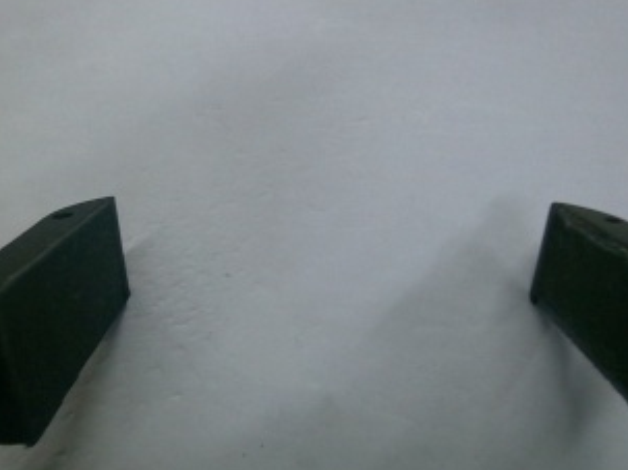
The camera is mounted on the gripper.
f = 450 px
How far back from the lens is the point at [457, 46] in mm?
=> 136 mm
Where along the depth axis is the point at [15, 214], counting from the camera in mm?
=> 104 mm
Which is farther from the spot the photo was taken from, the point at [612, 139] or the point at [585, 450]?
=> The point at [612, 139]
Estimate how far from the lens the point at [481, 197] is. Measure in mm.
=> 115 mm
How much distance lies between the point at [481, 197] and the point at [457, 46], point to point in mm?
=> 52 mm
